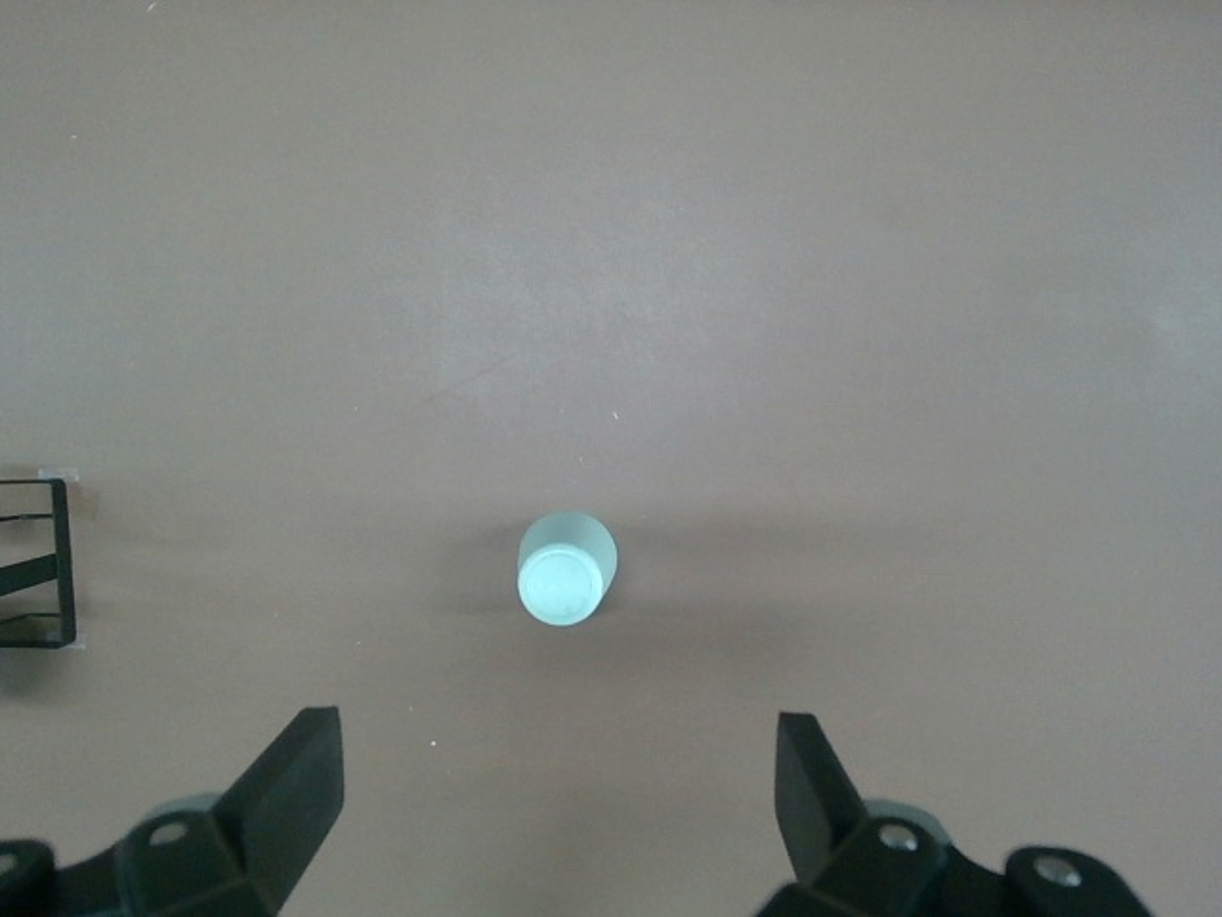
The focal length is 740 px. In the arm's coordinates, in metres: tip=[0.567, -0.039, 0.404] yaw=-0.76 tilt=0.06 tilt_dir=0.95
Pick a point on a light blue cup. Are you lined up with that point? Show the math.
Light blue cup: at (566, 554)
Going straight down, the gripper lands at: (601, 506)
Offset right in the image ≈ -0.022 m
Offset up in the image ≈ -0.021 m
Image right, in the arm's axes = (cos(yaw), sin(yaw)) = (cos(-0.76), sin(-0.76)) = (0.725, -0.689)
Image up, in the arm's axes = (-sin(yaw), cos(yaw)) = (0.689, 0.725)
Move = offset right × image right + offset up × image up = -0.022 × (0.725, -0.689) + (-0.021) × (0.689, 0.725) = (-0.030, 0.000) m
Goal = tip + move = (0.567, -0.039) + (-0.030, 0.000) = (0.537, -0.039) m
Length of the move = √((-0.030)² + 0.000²) = 0.030 m
Lined up (within 0.02 m)? 0.030 ≥ 0.02, so no
